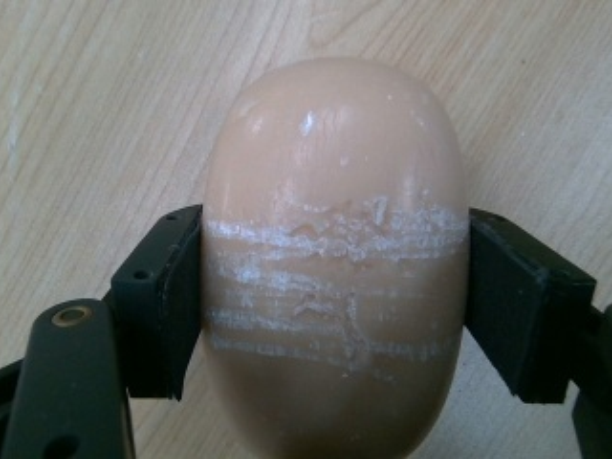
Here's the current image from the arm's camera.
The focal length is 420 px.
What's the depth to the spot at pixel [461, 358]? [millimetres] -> About 112 mm.
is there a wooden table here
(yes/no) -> Yes.
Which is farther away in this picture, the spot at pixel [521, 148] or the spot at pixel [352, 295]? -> The spot at pixel [521, 148].
